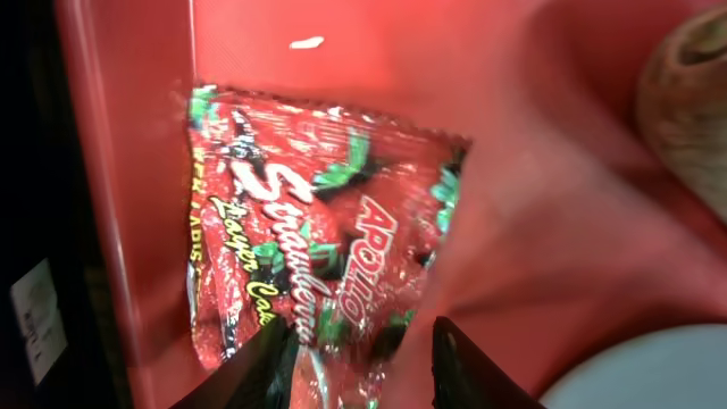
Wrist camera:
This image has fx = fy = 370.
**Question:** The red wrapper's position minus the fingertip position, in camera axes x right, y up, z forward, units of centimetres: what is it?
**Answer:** (-0.7, 3.9, -1.3)

